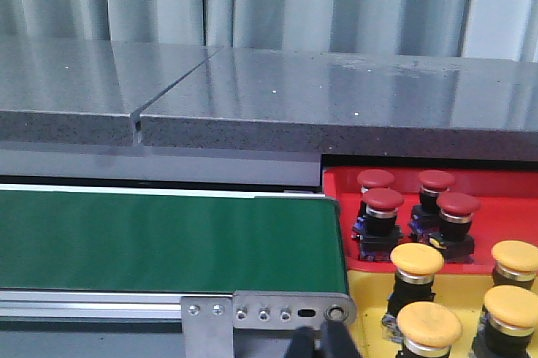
Prompt: To bring the camera into contact with one of the yellow button at (425, 322) or the red button at (456, 204), which needs more travel?
Response: the red button

Prompt: Moving the red button at (456, 204) away from the photo's centre by pulling: which side is the puller on, left or right?
Response: right

